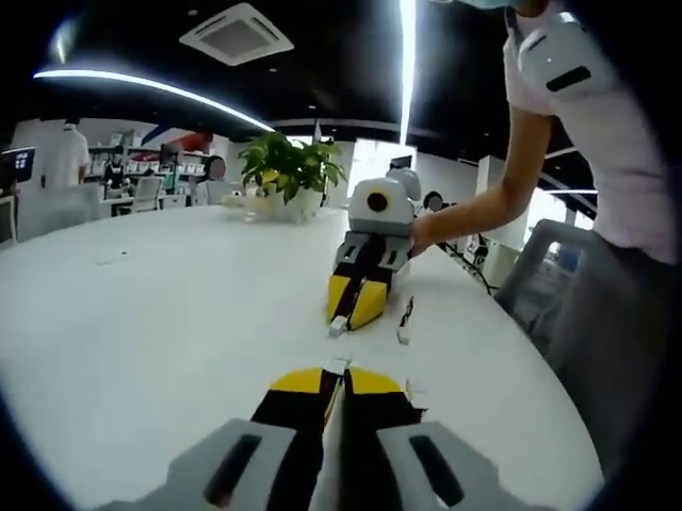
the white plug at pixel (404, 323) distance from lens ... 8.2 in
sensor-to-white table at pixel (161, 319) distance ... 5.6 in
point (379, 99) observed depth ... 126.6 in
